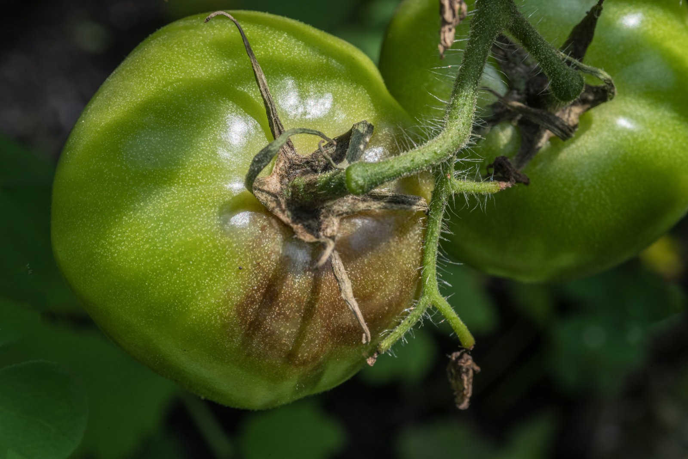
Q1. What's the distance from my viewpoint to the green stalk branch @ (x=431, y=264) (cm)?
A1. 17.5 cm.

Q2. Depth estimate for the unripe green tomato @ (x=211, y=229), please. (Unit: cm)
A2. 16.4 cm.

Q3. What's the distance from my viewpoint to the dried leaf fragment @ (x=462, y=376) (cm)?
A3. 18.3 cm.

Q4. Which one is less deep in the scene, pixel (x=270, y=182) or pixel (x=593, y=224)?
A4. Pixel (x=270, y=182).

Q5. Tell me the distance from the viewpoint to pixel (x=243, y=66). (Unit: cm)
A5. 17.4 cm.

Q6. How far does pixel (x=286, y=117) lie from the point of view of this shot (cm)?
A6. 17.3 cm.

